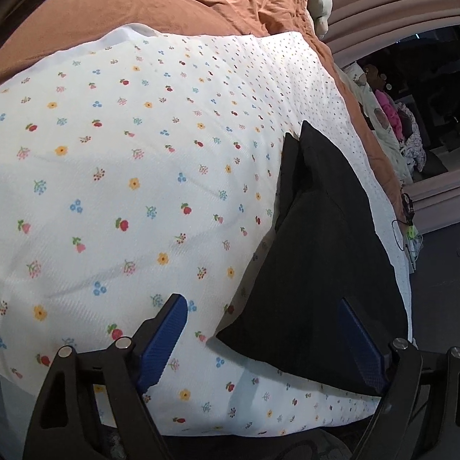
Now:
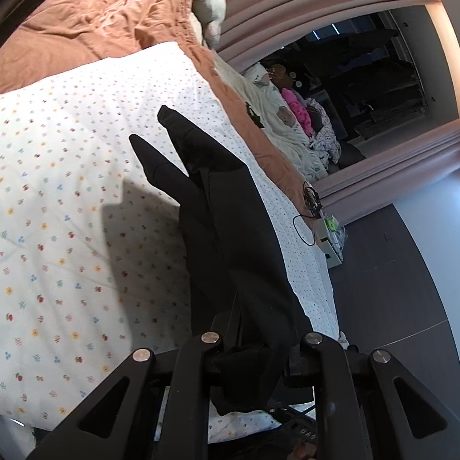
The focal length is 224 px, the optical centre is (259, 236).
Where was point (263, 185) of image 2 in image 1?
[374, 186]
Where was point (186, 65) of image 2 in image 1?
[313, 57]
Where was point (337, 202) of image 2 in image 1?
[418, 210]
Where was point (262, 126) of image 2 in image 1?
[372, 128]
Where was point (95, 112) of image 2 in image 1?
[264, 87]
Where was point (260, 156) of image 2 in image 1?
[372, 158]
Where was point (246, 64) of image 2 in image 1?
[344, 62]
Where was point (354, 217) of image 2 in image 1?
[431, 228]
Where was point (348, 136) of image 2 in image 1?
[431, 145]
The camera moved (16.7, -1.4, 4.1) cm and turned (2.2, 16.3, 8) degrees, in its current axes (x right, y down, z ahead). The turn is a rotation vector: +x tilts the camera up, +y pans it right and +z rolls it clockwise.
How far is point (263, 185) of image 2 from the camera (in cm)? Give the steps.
Same point in image 1: (374, 186)
Lens distortion: too large to triangulate
Depth ≈ 81.1 cm
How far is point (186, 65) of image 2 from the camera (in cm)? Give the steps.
Same point in image 1: (313, 57)
Lens distortion: too large to triangulate
Depth ≈ 52.8 cm
